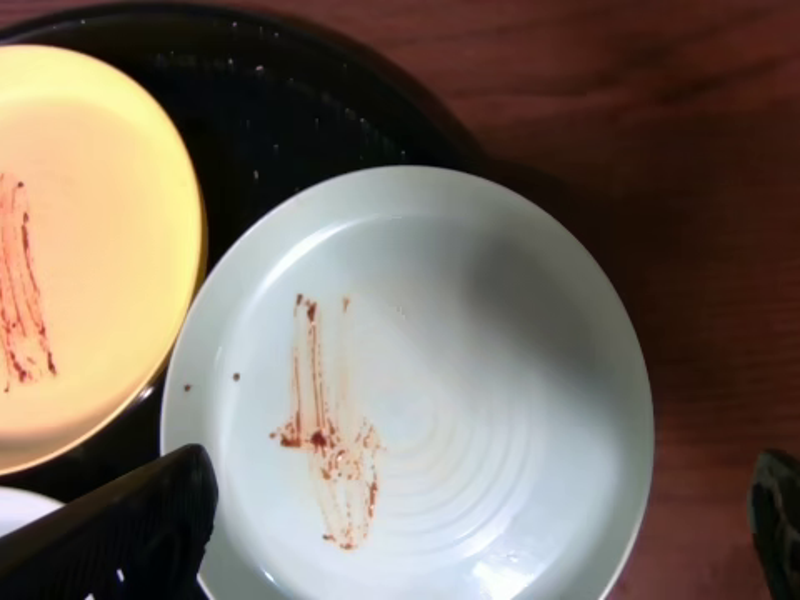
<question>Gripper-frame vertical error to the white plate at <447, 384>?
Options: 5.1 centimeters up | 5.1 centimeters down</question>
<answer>5.1 centimeters down</answer>
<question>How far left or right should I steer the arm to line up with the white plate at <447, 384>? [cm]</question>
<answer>1.2 centimeters to the left</answer>
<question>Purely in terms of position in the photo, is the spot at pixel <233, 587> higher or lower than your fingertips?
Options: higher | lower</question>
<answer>lower</answer>
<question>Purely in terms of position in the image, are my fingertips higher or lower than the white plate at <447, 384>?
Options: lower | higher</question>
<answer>lower</answer>
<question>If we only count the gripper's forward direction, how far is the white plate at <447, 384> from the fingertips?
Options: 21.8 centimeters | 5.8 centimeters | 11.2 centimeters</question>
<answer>11.2 centimeters</answer>
